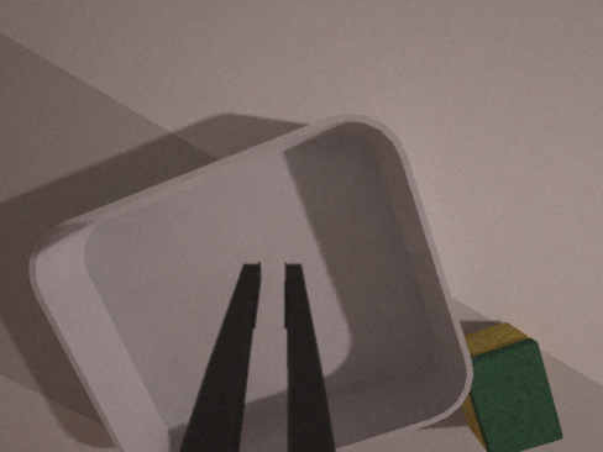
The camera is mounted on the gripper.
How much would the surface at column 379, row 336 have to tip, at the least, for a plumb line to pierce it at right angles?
about 0°

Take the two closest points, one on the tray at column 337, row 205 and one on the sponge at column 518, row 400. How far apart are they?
about 0.5 centimeters

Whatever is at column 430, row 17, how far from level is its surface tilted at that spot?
about 0°

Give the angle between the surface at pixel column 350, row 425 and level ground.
about 90°

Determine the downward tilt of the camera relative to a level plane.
about 80°

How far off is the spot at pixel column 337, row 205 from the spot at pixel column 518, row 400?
about 22.0 centimeters

